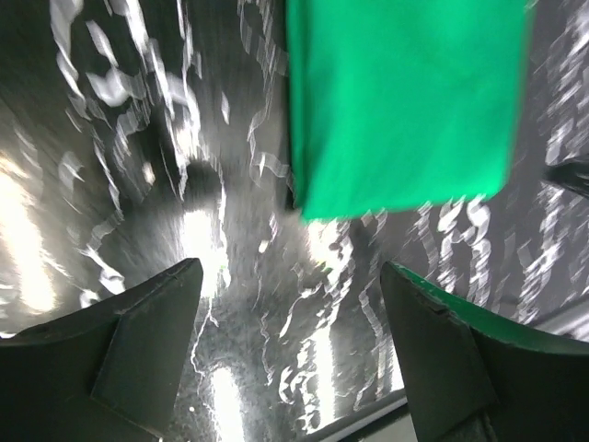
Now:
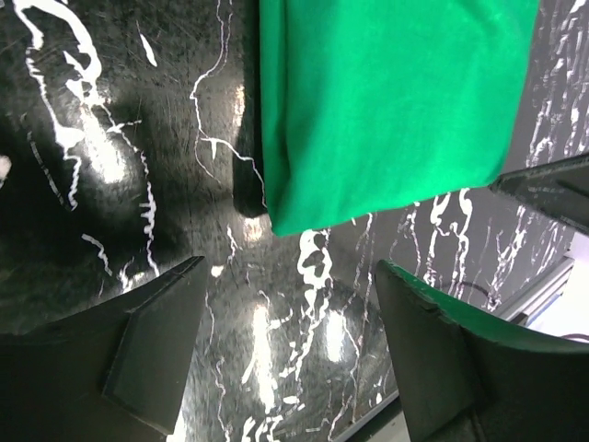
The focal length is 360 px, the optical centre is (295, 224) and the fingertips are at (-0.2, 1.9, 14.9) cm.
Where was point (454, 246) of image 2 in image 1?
[467, 253]
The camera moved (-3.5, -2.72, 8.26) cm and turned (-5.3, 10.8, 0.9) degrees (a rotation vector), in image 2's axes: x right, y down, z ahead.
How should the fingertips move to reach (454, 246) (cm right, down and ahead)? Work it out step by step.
Match in image 1: (467, 253)
Lens distortion: small
Without the rotation = (467, 253) rotated by (5.3, -10.8, -0.9) degrees = (389, 217)
Disparity in x = 389 - 454 = -65 px
Pixels from centre = 389 - 295 = 94 px
Depth = (focal length * move right - pixels from centre * move ahead) / disparity = (360 * (-3.5) - 94 * 8.26) / (-65) = (-1260 - 776.44) / (-65) = -2036.44 / (-65) = 31.3 cm
Right of the camera = (x - centre x) * depth / focal length = (454 - 295) * 31.3 / 360 = 13.8 cm
Down from the camera = (y - centre y) * depth / focal length = (246 - 224) * 31.3 / 360 = 1.9 cm
Offset = (right, down, depth) - fingertips = (13.8, 1.9, 31.3) - (-0.2, 1.9, 14.9) = (14.0, 0.0, 16.4) cm
Between the fingers? no
